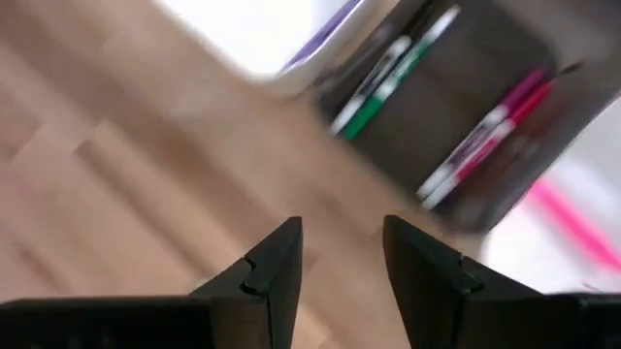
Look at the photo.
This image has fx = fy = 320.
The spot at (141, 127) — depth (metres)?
Around 0.282 m.
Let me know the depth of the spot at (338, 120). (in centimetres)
Its depth is about 26.2 cm.
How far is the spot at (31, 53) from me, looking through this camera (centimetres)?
Its depth is about 29.0 cm.
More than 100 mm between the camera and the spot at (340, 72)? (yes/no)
Yes
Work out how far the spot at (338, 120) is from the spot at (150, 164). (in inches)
Straight line: 6.7 in.
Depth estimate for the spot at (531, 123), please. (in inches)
I'd estimate 9.7 in.
